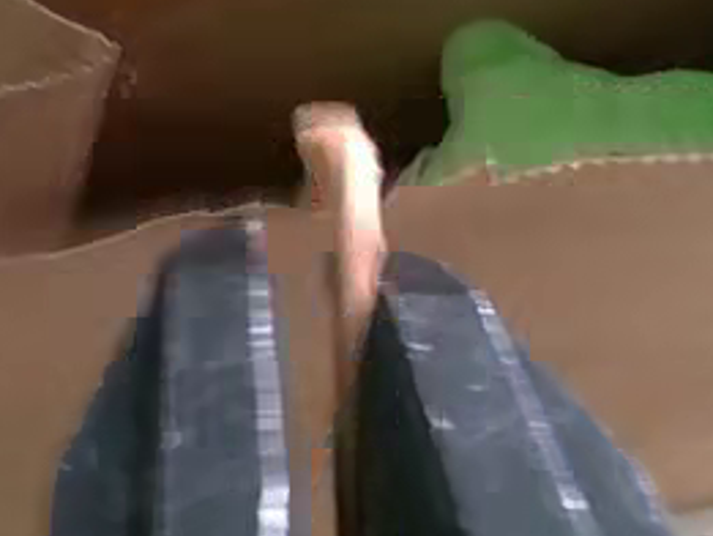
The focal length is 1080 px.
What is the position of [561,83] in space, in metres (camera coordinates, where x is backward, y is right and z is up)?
(-0.228, 0.042, 0.038)

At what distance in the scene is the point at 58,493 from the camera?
0.062m

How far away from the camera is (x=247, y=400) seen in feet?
0.220

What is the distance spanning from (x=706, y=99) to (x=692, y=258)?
100 mm

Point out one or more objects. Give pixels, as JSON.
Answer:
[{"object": "cord handle", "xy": [337, 206]}]

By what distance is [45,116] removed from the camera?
0.417ft

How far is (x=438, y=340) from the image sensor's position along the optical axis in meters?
0.076

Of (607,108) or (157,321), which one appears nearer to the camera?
(157,321)

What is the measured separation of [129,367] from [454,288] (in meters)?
0.025

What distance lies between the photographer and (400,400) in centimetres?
7.3

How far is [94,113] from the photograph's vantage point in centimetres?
13.5

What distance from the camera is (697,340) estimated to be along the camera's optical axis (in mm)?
169

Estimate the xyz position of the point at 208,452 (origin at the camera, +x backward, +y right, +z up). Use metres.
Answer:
(-0.063, -0.009, -0.011)

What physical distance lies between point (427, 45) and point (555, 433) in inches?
6.70

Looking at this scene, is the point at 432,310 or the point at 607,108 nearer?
the point at 432,310

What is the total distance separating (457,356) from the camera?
2.93 inches
